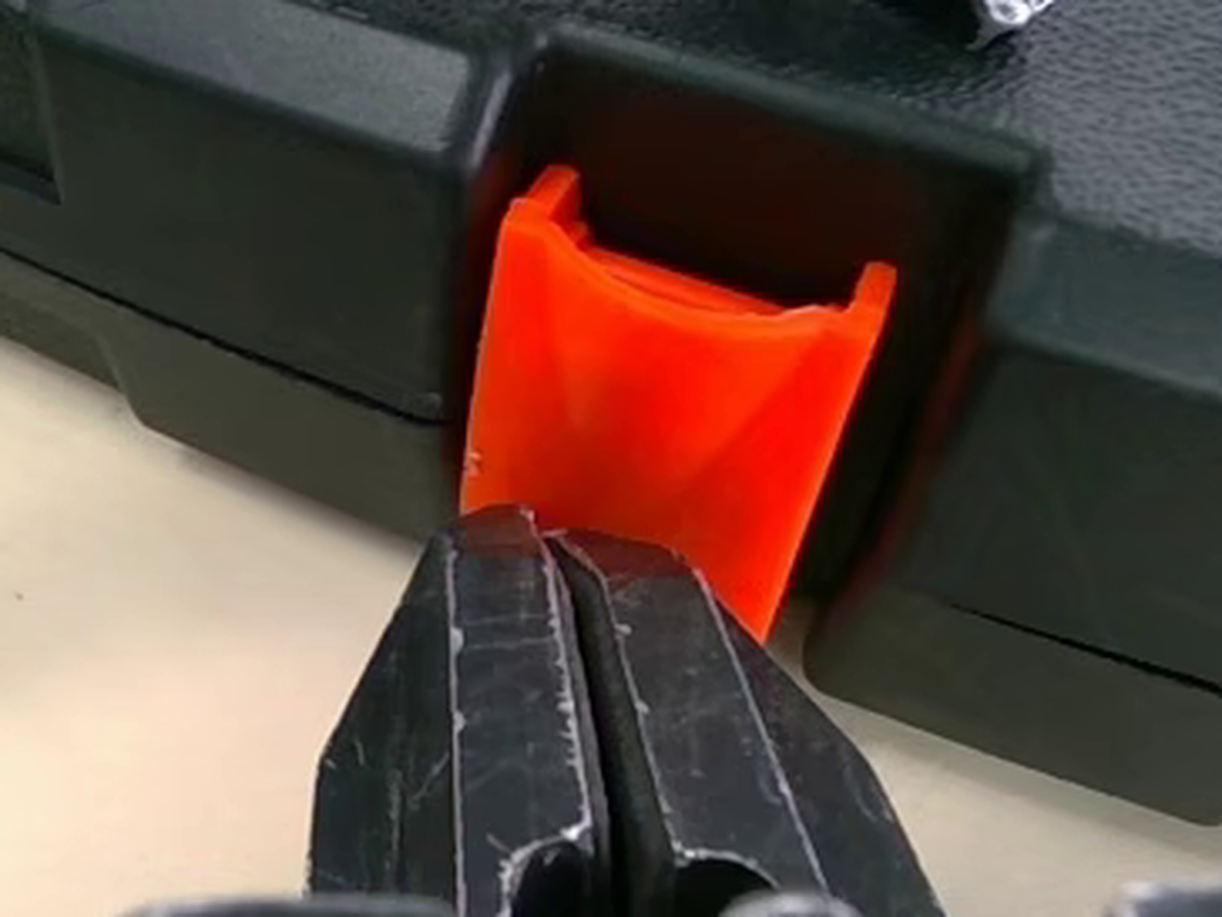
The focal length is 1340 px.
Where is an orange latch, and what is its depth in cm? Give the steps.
Location: (663, 408)
Endpoints: (487, 324), (830, 453)
Span in the image = sqrt((830 - 487)^2 + (453 - 324)^2) = 366 px
Actual span: about 2.8 cm
Distance = focal length * actual span / span in the image = 1340 * 2.8 / 366 = 10.3 cm
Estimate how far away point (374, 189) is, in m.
0.101
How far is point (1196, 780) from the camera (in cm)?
11.5
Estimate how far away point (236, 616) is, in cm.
14.3
